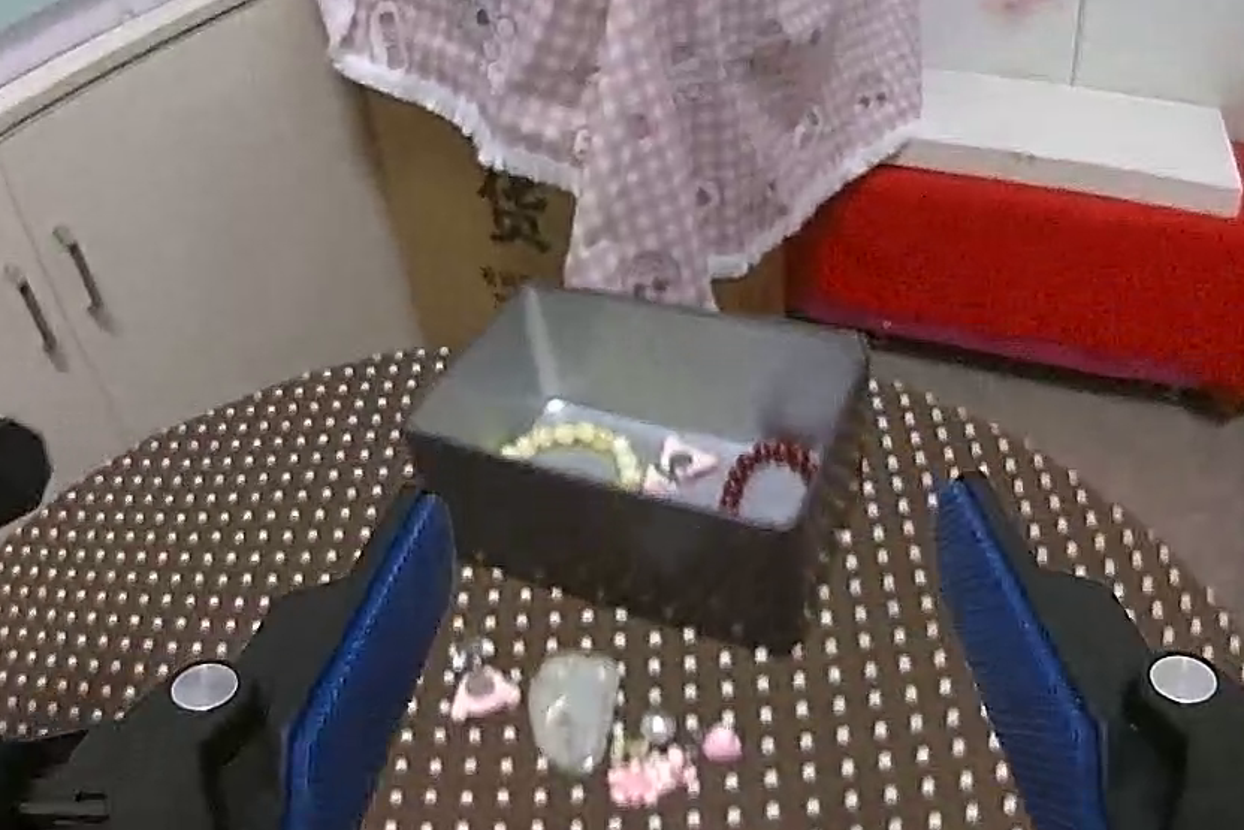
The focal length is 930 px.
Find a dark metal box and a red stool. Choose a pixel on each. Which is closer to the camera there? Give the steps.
Dark metal box: at (645, 371), depth: about 37.7 cm
Red stool: at (1011, 271), depth: about 131.1 cm
Compare the depths: 37.7 < 131.1
Closer: dark metal box
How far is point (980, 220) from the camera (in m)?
1.290
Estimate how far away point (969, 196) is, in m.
1.280
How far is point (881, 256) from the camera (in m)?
1.394
